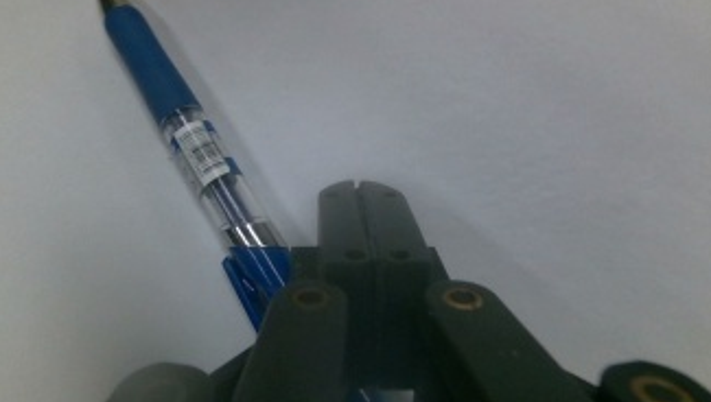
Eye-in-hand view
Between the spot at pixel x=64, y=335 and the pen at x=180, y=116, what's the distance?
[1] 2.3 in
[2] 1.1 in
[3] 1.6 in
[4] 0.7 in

[1]

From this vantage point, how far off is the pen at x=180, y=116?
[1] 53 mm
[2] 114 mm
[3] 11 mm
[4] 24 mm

[2]

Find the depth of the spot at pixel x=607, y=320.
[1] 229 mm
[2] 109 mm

[2]

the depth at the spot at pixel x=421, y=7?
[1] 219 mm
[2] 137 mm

[2]

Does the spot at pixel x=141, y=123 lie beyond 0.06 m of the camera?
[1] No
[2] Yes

[2]

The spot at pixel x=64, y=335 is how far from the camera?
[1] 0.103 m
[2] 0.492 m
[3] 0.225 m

[1]

